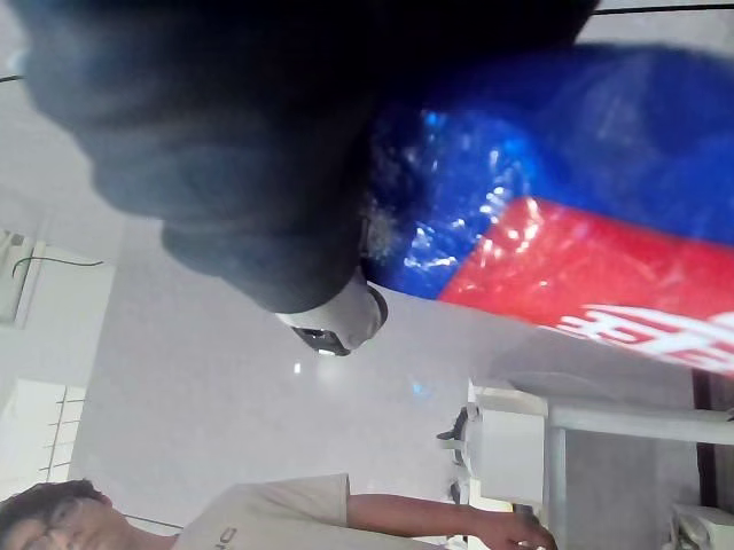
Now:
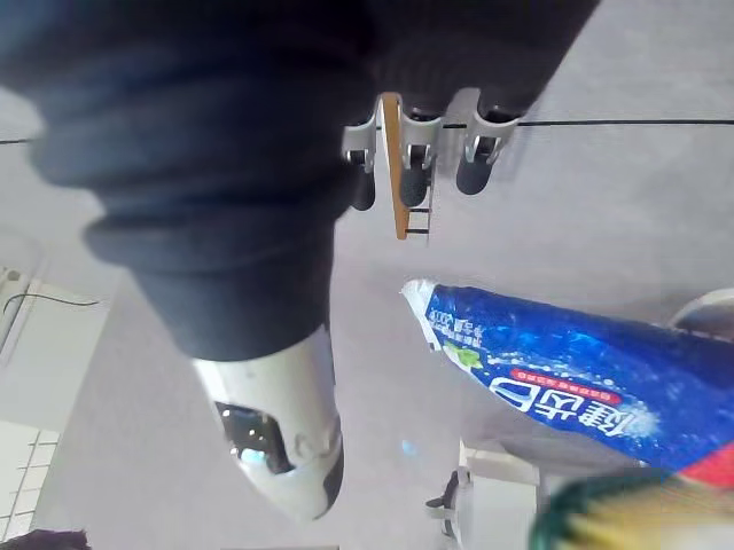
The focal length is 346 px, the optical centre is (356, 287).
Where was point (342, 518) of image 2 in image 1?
[357, 453]
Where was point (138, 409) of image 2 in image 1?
[156, 363]
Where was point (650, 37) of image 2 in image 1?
out of view
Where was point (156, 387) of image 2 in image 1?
[171, 342]
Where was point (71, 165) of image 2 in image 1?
on the gripper
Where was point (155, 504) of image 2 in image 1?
[182, 448]
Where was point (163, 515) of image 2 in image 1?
[191, 457]
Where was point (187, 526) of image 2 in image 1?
[214, 466]
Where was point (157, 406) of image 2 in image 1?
[174, 359]
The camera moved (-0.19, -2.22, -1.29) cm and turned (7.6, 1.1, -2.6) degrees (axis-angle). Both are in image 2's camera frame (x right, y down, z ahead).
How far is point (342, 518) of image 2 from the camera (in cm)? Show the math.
Match in image 1: (357, 453)
Lens distortion: small
With the camera's turn undone = (357, 453) rotated by (-7.6, -1.1, 2.6) degrees = (341, 513)
Parallax in y = 513 − 518 = -5 px, too small to triangulate
Depth ≈ 107.0 cm
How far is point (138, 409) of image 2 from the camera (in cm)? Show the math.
Match in image 1: (156, 363)
Lens distortion: small
With the camera's turn undone = (156, 363) rotated by (-7.6, -1.1, 2.6) degrees = (135, 404)
Parallax in y = 404 − 409 = -5 px, too small to triangulate
Depth ≈ 115.4 cm
